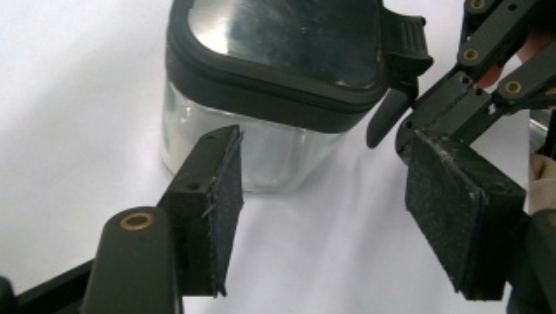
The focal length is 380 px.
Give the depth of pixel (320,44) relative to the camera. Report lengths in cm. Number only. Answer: 12.0
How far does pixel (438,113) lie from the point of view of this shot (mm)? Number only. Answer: 145
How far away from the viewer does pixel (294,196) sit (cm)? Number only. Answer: 19.0
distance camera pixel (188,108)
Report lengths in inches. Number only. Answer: 4.9
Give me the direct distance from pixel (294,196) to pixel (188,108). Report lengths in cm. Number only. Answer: 8.3
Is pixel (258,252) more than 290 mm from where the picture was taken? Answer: no
